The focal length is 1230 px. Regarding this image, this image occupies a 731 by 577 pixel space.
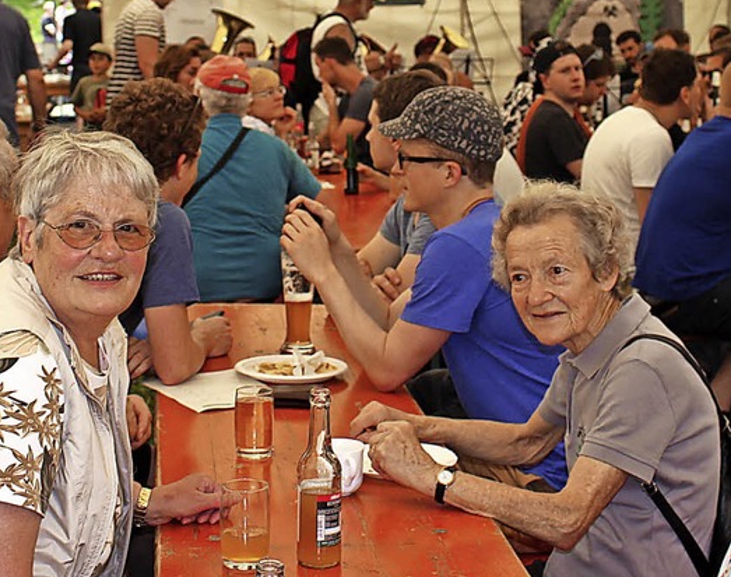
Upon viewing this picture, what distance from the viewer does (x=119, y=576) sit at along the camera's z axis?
2170mm

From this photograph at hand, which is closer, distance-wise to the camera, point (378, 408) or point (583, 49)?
point (378, 408)

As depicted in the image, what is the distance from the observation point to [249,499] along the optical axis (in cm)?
188

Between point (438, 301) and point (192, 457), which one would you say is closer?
point (192, 457)

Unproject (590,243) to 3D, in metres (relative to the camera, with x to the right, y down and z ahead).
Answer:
(0.44, -0.09, 2.40)

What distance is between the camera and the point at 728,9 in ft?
49.3

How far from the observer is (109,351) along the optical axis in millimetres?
2111

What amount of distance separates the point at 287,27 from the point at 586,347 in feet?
39.1

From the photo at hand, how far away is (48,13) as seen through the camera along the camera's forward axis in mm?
14015

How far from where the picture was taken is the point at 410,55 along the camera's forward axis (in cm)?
1446

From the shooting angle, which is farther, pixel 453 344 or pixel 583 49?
pixel 583 49

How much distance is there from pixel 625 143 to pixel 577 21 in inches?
384

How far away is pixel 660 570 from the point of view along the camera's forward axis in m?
2.25

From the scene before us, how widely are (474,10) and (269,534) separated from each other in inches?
520

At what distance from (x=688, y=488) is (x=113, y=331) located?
1087 millimetres

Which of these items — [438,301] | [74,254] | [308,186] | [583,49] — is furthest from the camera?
[583,49]

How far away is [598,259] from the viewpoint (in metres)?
2.39

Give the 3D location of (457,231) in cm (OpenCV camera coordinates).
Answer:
(22, -14, 296)

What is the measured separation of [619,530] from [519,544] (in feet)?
1.17

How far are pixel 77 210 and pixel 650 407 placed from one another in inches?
42.1

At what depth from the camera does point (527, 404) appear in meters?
2.93

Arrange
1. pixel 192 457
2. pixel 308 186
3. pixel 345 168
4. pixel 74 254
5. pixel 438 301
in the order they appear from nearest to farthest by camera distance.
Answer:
1. pixel 74 254
2. pixel 192 457
3. pixel 438 301
4. pixel 308 186
5. pixel 345 168

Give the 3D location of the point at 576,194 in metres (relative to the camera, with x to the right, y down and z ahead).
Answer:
(0.42, -0.19, 2.45)
